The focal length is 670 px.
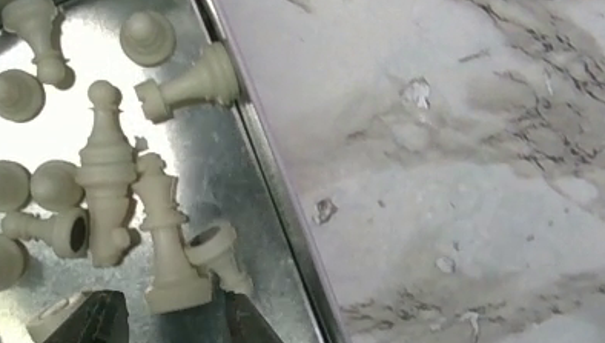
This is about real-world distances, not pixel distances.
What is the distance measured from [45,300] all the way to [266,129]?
0.088 metres

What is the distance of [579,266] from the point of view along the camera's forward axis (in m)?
0.222

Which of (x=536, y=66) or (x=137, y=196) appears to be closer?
(x=137, y=196)

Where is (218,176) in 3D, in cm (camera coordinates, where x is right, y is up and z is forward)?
(-2.6, -0.1, 20.2)

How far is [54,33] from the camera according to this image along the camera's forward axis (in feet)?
0.630

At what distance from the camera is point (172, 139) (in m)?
0.199

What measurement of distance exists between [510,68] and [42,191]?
14.6 centimetres

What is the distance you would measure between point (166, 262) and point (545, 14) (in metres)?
0.137

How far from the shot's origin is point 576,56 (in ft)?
0.728

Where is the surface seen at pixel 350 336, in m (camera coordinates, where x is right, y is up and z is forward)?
(0.014, -0.052, 0.211)

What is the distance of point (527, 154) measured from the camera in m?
0.219

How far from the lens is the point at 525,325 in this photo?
0.220 meters

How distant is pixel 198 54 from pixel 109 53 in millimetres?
27

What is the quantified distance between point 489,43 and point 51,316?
15.5 cm

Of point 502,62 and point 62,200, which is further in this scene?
point 502,62

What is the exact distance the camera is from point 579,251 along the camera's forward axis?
0.729 feet

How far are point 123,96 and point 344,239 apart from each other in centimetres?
8.1

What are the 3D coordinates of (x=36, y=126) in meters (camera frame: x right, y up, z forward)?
(-0.080, 0.014, 0.193)

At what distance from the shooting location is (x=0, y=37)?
0.624ft

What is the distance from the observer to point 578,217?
22.2 centimetres
